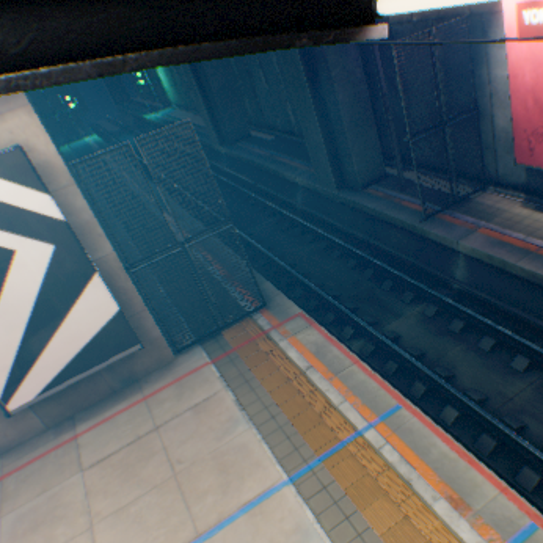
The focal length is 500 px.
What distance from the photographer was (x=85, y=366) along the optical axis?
10758 mm

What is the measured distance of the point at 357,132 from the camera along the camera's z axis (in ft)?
56.4

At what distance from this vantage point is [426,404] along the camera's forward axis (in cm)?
1007

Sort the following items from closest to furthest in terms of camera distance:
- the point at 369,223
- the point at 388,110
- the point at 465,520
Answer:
the point at 465,520 < the point at 388,110 < the point at 369,223

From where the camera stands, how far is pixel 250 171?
2685cm

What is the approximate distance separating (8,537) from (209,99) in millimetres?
24457

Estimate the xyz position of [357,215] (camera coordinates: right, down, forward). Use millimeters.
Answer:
(3166, -1953, 17726)

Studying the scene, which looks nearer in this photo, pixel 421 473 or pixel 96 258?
pixel 421 473

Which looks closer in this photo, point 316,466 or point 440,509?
point 440,509

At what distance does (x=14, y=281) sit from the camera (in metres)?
9.78

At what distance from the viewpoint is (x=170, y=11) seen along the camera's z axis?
2.04 metres

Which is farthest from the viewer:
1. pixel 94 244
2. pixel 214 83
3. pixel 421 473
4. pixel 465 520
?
pixel 214 83

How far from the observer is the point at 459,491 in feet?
22.5

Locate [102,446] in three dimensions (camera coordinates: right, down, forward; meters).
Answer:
(-3.27, 3.55, 10.63)

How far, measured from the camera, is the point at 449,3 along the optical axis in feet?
6.22

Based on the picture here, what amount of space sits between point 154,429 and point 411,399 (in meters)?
5.35

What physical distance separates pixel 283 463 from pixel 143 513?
2.45m

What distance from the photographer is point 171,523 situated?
832 cm

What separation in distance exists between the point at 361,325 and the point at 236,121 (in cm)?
1986

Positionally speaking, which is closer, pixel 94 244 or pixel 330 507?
pixel 330 507

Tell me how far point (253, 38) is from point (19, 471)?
441 inches

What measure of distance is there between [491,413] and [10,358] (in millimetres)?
9213

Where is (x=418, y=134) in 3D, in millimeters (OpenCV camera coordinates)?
(4031, -3683, 13243)
